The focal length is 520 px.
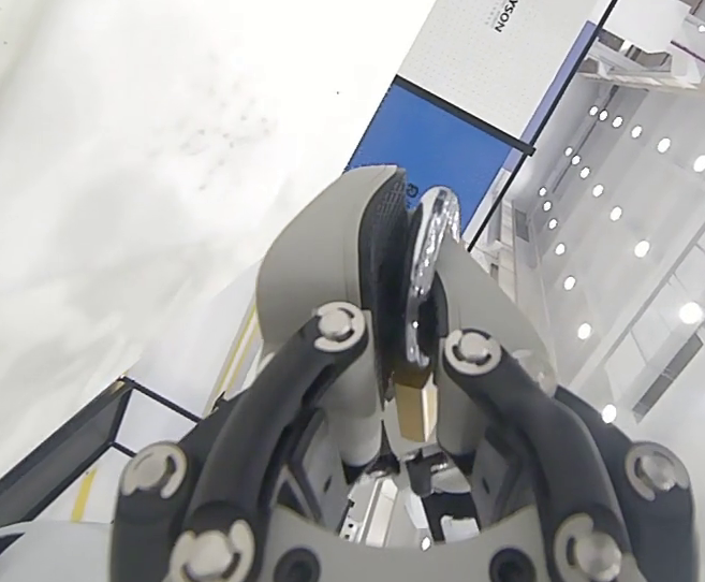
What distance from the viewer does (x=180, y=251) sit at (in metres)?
0.346

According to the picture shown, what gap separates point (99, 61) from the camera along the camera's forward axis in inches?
6.75

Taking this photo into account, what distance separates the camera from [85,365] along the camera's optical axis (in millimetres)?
324

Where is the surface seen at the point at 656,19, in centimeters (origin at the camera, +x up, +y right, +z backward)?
(485.9, 546.6, -808.6)

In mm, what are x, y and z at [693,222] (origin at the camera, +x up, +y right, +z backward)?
(1196, 6282, -8669)

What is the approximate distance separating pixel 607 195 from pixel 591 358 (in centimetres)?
350.1

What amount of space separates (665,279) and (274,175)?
34.247 ft

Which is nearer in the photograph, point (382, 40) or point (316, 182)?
point (382, 40)

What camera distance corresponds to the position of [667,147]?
9.439 meters

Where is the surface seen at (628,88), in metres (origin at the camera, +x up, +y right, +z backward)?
(4.535, 6.227, -10.485)

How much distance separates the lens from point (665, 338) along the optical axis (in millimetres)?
8808

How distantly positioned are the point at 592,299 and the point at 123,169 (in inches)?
436.97

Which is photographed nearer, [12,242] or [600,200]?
[12,242]

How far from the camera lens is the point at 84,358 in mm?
316

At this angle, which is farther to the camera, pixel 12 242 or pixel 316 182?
pixel 316 182

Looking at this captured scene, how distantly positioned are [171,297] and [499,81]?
3.066 metres

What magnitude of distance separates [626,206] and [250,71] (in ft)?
37.404

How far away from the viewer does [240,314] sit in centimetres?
387.0

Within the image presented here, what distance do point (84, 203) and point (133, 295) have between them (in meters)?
0.115

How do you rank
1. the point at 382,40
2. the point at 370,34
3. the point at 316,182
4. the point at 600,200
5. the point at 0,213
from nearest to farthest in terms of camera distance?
the point at 0,213 < the point at 370,34 < the point at 382,40 < the point at 316,182 < the point at 600,200

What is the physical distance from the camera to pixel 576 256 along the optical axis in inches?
420.76

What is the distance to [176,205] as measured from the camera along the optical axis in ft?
0.965

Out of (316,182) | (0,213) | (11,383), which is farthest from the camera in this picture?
(316,182)
